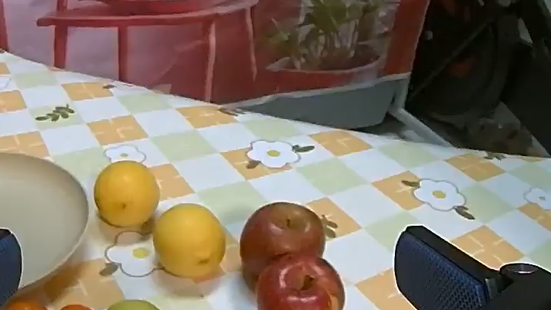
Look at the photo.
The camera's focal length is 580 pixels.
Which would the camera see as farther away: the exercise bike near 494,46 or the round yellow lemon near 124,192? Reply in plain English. The exercise bike is further away.
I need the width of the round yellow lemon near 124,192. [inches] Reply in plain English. Looks like 2.2 inches.
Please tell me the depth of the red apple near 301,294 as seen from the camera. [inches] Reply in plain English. 14.2 inches.
